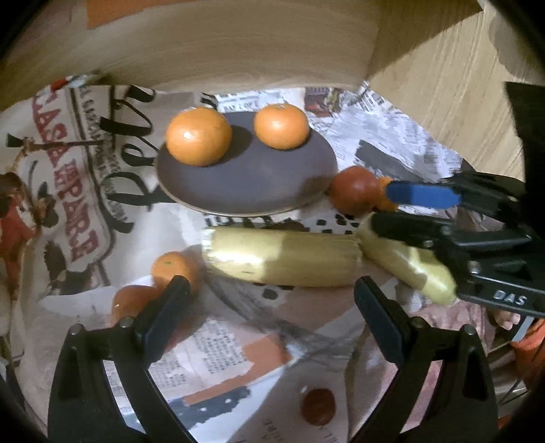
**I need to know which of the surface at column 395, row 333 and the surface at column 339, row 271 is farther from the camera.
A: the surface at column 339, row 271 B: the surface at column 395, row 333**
A: the surface at column 339, row 271

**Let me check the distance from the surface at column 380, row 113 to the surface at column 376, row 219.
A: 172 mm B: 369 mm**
B: 369 mm

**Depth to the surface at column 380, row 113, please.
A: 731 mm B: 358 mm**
B: 358 mm

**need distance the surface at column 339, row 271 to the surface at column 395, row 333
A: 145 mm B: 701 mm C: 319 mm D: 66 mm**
D: 66 mm

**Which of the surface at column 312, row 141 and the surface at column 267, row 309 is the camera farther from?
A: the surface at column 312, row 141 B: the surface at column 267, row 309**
A: the surface at column 312, row 141

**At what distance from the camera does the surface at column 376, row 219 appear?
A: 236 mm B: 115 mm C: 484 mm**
B: 115 mm

